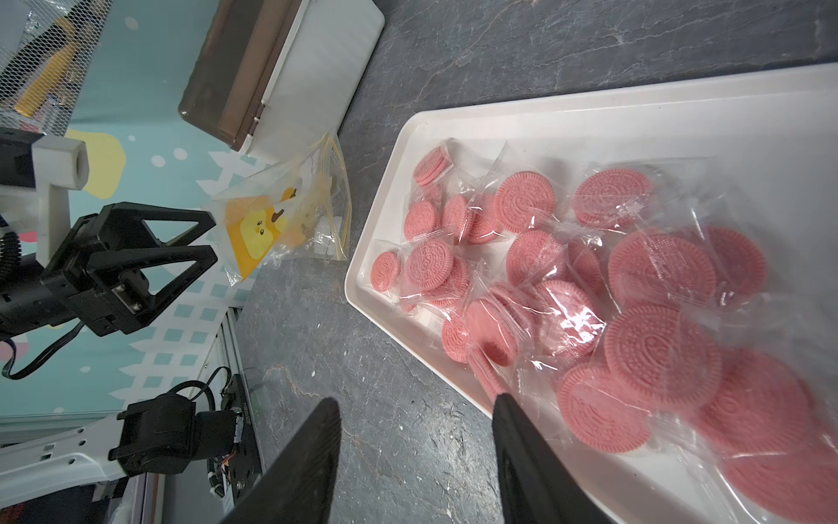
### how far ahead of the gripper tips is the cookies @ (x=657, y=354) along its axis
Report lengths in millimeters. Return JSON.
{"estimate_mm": 42}

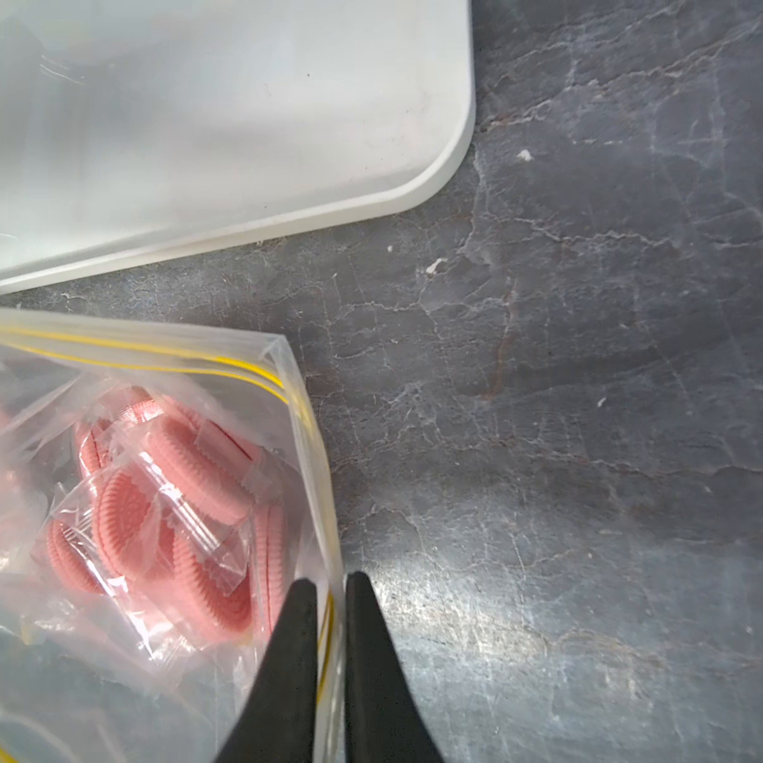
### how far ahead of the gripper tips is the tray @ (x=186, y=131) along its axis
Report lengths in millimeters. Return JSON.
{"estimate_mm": 184}

